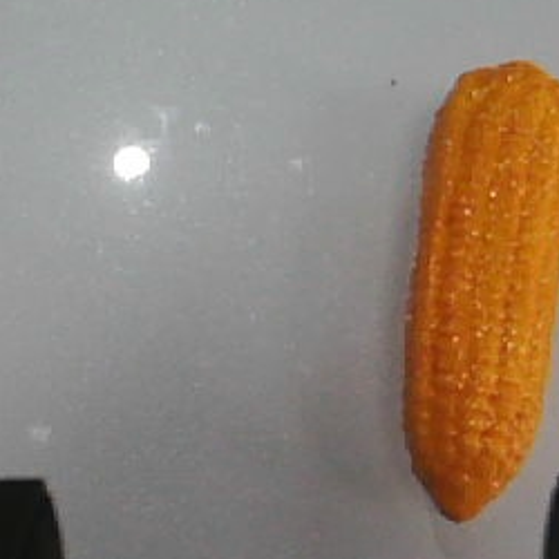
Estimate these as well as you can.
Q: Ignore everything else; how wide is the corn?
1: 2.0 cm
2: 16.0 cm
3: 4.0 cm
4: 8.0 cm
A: 3
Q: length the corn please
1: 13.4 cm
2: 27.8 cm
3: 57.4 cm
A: 1
